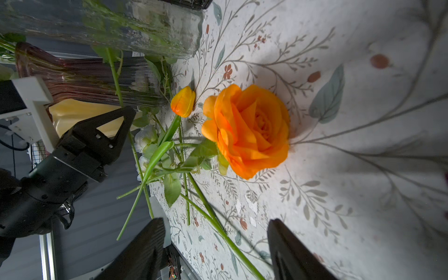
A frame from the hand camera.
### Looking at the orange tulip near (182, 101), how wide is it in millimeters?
around 44 millimeters

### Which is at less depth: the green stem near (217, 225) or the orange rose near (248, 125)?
the orange rose

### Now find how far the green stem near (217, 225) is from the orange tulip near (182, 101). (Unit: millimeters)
around 179 millimeters

